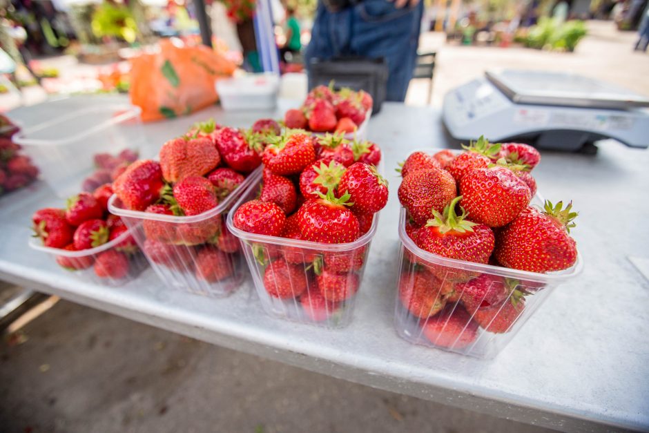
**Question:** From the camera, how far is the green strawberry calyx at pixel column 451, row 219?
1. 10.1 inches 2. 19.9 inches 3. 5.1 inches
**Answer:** 1

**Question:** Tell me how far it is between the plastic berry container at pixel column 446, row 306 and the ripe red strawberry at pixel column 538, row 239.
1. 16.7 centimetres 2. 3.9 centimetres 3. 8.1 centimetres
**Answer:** 3

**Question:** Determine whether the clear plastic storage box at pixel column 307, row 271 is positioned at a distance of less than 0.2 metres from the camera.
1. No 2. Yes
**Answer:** 1

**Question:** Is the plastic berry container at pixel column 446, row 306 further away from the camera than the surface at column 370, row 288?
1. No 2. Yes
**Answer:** 1

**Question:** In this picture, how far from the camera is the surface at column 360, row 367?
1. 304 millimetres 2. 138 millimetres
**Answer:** 1

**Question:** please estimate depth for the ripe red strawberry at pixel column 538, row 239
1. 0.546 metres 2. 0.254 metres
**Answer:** 2

